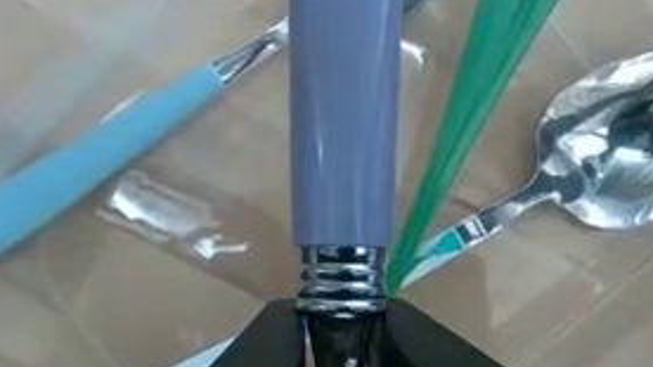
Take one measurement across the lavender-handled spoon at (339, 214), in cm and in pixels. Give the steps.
True size ≈ 1.2 cm
Endpoints: (294, 214), (391, 214)
Size in the image = 391 - 294 = 97 px
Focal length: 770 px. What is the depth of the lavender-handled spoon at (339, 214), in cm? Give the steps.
Distance from the camera = focal length · true size / size in the image = 770 · 1.2 / 97 = 9.5 cm
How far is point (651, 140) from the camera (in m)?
0.20
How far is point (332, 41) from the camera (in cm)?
9.7
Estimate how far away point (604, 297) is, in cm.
21.5
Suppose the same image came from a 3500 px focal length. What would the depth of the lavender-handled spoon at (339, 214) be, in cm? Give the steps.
Distance from the camera = focal length · true size / size in the image = 3500 · 1.2 / 97 = 43.3 cm
